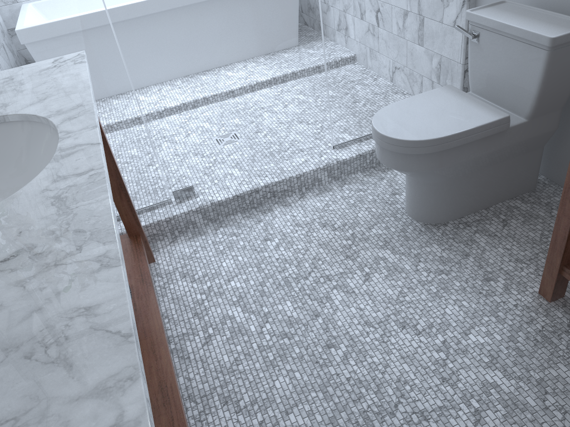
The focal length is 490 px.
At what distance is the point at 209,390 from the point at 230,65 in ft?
12.8

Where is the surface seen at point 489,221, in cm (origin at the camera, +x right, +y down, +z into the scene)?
(84, 3, 203)

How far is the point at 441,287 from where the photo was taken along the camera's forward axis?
178 cm

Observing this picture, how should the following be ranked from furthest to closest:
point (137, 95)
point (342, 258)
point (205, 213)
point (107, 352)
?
point (137, 95)
point (205, 213)
point (342, 258)
point (107, 352)

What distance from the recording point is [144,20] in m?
4.61

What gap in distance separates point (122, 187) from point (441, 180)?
1233 millimetres

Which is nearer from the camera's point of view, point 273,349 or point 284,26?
point 273,349

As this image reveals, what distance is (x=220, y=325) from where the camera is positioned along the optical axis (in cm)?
178

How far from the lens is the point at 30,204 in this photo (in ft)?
3.07

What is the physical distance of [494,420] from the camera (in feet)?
4.49

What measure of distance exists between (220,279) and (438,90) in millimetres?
1174

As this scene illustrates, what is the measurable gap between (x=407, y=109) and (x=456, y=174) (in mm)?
315

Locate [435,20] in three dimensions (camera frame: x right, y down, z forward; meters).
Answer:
(1.39, -1.79, 4.57)

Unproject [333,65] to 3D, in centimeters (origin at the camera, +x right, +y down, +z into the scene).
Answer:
(48, -148, 494)

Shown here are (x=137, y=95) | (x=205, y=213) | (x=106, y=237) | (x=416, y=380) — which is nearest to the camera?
(x=106, y=237)

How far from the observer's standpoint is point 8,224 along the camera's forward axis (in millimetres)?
890

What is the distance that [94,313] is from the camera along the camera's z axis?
677 mm

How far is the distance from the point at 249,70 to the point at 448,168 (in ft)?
10.9

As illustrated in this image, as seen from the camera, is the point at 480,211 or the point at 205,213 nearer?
the point at 480,211

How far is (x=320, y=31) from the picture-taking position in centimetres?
534

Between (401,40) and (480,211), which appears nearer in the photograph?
(480,211)

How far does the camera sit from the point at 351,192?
2.33 m

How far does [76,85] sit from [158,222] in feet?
2.80
